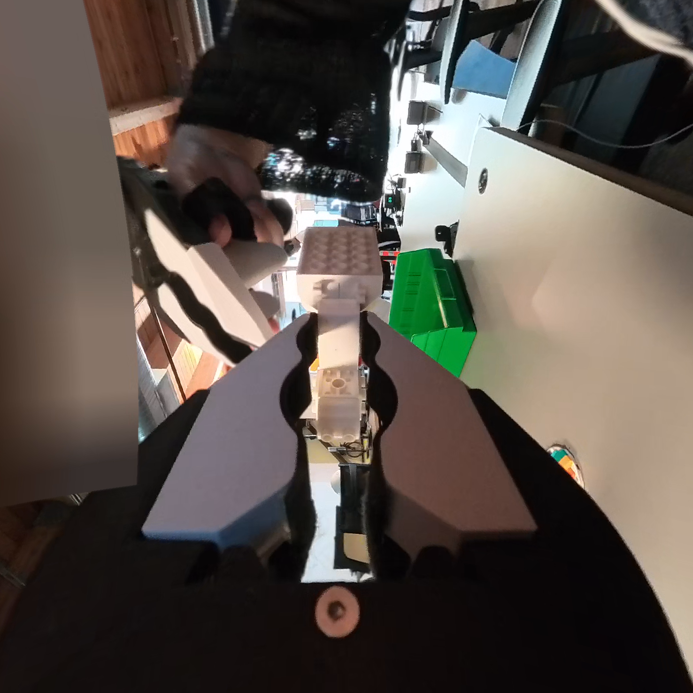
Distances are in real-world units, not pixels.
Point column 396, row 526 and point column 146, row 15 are 655.9 cm apart.
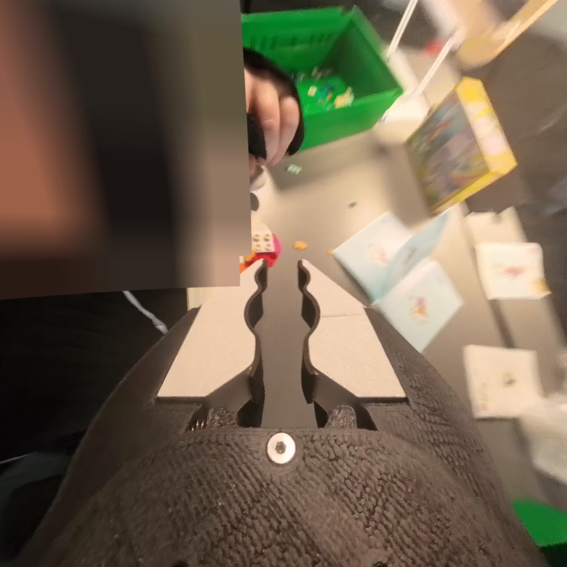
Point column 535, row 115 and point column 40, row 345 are 387.0 cm apart.
